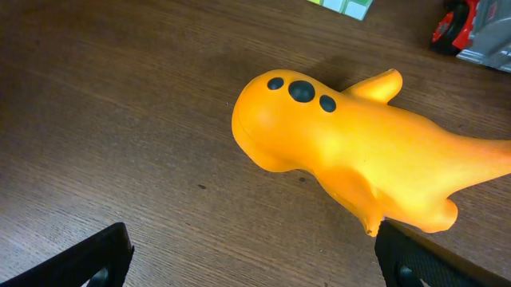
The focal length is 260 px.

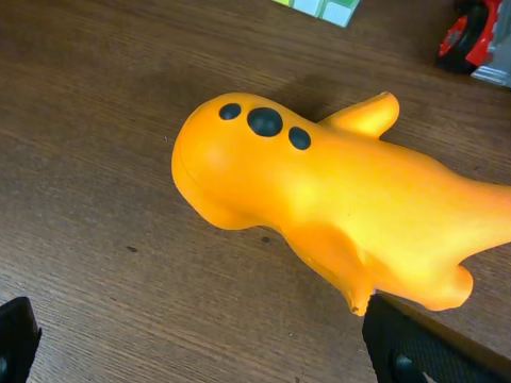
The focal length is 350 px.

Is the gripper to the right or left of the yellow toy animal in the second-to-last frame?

Left

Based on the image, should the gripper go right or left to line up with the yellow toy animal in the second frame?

Right

